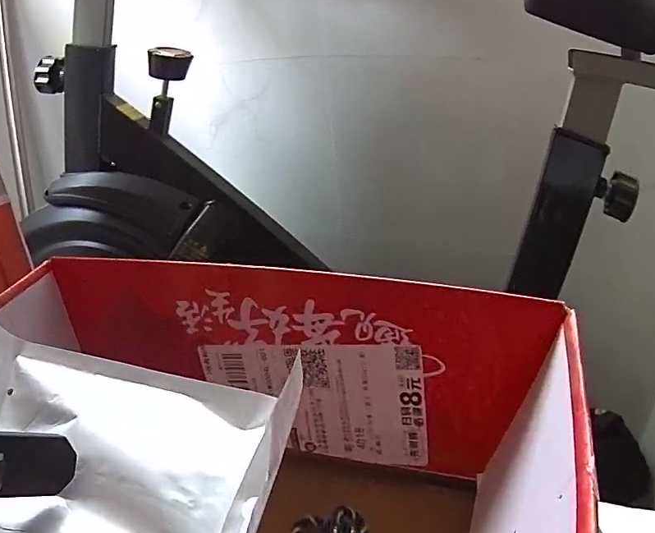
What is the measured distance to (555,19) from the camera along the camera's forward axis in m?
0.570

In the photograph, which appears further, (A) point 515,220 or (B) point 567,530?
(A) point 515,220

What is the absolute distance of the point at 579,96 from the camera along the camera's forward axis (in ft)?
1.927

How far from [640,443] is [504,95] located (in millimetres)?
670

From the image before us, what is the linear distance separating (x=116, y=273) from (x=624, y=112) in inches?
31.30

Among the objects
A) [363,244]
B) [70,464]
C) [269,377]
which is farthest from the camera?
[363,244]

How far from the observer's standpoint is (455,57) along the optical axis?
87.3 cm

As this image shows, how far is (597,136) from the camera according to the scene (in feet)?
1.961

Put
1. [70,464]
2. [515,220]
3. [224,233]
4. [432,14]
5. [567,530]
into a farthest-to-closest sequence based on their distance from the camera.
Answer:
[515,220], [432,14], [224,233], [567,530], [70,464]

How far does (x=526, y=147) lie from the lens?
2.927 feet

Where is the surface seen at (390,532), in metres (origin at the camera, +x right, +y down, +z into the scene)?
(0.036, 0.138, 0.303)

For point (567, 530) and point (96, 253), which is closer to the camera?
point (567, 530)

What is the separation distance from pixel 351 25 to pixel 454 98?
0.185m

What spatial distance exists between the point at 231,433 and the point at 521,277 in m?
0.582

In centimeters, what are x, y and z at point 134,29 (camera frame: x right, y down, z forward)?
(-31.1, -42.9, 98.2)

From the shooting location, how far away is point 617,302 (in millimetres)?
952

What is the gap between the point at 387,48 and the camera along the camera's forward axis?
89.6cm

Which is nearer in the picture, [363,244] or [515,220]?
[515,220]

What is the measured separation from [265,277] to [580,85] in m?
0.443

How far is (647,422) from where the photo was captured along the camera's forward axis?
101.1 cm

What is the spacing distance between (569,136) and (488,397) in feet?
1.315

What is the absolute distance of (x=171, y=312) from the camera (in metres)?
0.347

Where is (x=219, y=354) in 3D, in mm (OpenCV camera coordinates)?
(-62, 50, 347)
